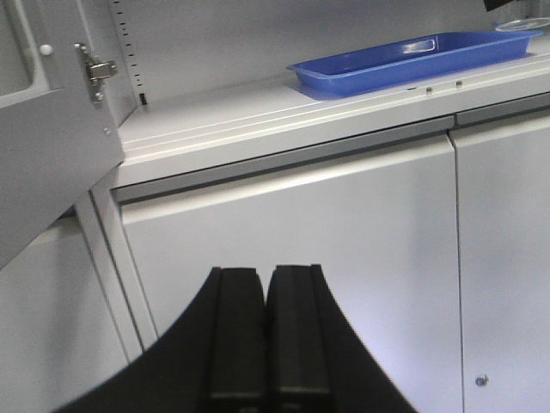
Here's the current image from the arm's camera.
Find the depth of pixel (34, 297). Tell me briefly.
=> 0.505 metres or so.
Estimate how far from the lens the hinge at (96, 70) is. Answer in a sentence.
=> The hinge at (96, 70) sits about 0.449 metres away.
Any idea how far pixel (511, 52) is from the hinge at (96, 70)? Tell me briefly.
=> ~0.560 metres
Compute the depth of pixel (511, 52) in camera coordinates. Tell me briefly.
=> Around 0.614 metres.
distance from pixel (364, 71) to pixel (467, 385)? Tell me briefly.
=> Roughly 0.517 metres.
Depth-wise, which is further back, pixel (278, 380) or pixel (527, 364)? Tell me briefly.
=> pixel (527, 364)
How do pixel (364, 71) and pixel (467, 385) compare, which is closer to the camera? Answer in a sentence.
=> Pixel (364, 71) sits closer.
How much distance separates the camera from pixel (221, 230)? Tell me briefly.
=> Depth: 0.523 metres.
